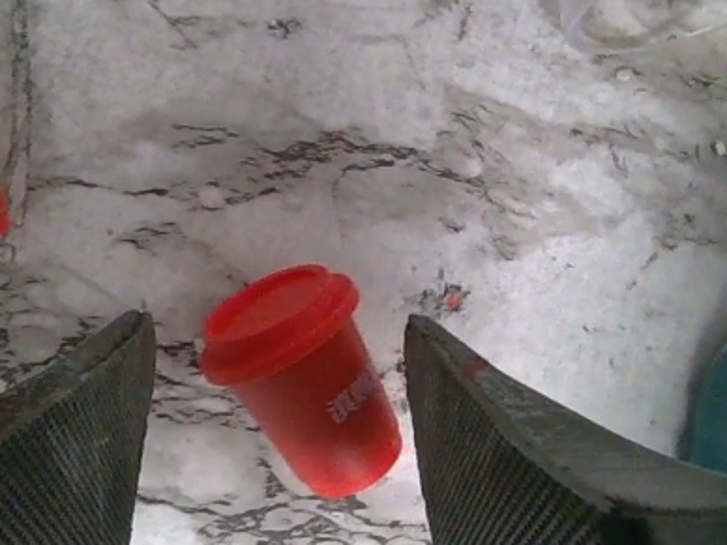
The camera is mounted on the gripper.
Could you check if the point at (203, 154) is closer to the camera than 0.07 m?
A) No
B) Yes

A) No

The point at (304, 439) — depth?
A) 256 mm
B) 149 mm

B) 149 mm

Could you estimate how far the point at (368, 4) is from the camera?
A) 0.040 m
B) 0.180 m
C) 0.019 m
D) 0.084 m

B) 0.180 m

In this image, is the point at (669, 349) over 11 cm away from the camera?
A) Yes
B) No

A) Yes

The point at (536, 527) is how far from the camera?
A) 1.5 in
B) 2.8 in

B) 2.8 in

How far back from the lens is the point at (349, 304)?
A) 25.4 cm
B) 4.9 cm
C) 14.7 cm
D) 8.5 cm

C) 14.7 cm

